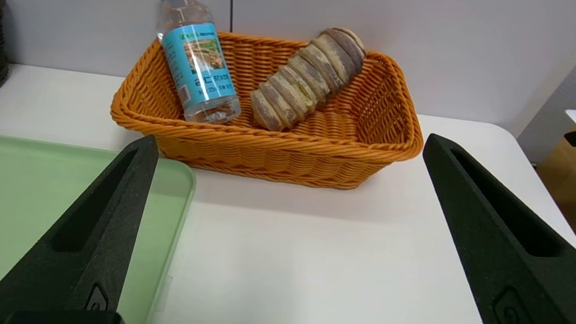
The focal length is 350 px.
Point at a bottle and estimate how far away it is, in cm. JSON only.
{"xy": [185, 29], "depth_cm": 37.3}
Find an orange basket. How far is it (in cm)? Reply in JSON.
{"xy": [310, 157], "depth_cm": 32.6}
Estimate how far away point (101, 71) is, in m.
0.516
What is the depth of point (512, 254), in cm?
7.7
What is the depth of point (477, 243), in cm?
9.1
